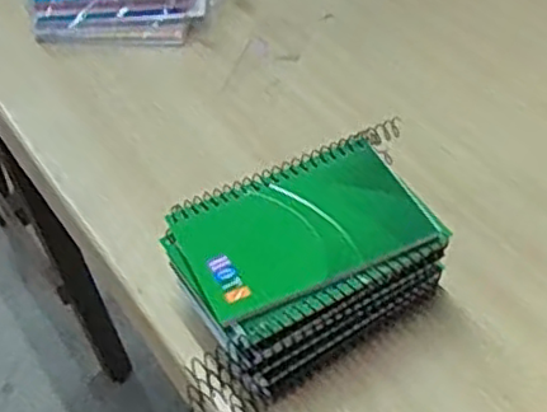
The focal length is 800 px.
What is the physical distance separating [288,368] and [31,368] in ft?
4.185

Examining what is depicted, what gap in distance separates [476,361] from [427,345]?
29 millimetres

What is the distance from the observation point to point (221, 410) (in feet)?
1.422

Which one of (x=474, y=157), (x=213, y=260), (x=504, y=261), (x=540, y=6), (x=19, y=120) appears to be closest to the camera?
(x=213, y=260)

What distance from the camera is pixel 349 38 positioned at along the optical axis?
0.698 metres

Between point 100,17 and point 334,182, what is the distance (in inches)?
12.92

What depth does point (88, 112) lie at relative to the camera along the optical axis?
2.155ft

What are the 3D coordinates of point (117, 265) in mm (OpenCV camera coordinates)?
(-109, 41, 557)

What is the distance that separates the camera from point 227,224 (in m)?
0.451

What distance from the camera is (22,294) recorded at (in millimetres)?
1743

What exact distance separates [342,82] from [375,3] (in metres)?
0.112

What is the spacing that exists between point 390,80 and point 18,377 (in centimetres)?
119.4

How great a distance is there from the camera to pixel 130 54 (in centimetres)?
69.2

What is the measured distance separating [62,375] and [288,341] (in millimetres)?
1251

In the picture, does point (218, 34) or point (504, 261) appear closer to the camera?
point (504, 261)

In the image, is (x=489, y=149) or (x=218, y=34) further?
(x=218, y=34)

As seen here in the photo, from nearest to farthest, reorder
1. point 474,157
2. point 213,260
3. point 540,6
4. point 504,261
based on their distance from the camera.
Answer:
1. point 213,260
2. point 504,261
3. point 474,157
4. point 540,6

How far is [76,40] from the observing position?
697 mm

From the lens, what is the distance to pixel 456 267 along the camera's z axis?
0.518 m

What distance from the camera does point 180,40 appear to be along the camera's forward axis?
2.280 feet

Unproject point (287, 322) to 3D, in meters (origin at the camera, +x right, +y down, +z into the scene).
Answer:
(0.007, 0.060, 0.417)

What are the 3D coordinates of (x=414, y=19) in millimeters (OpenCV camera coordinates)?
(126, -167, 720)

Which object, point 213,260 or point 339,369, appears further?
point 339,369
